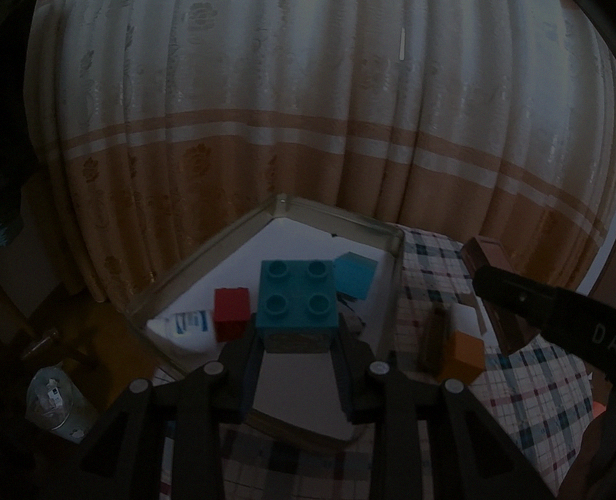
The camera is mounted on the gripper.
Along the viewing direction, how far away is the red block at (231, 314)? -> 19.5 cm
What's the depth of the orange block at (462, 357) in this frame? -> 18.2 cm
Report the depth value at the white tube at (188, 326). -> 17.0 cm
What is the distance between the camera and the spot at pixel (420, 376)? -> 20.5 cm
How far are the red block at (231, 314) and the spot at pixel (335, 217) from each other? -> 22.2 cm
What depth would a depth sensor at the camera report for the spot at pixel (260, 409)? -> 16.0 cm
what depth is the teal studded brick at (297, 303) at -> 9.4 cm
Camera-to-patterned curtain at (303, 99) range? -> 45.1 cm
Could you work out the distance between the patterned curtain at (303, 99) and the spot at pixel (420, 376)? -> 51.0 cm
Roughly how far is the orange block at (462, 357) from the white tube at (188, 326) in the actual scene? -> 23.6 cm
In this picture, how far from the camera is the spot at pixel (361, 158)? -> 45.4 cm
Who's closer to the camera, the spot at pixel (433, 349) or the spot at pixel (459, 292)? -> the spot at pixel (433, 349)
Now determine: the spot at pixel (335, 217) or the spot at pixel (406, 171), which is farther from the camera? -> the spot at pixel (406, 171)
